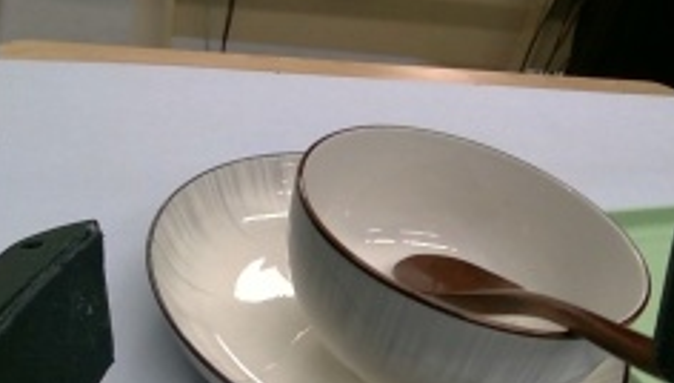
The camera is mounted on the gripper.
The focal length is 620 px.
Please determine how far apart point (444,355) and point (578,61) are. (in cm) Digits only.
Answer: 170.9
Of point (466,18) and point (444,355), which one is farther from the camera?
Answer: point (466,18)
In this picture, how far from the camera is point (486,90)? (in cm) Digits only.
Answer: 56.7
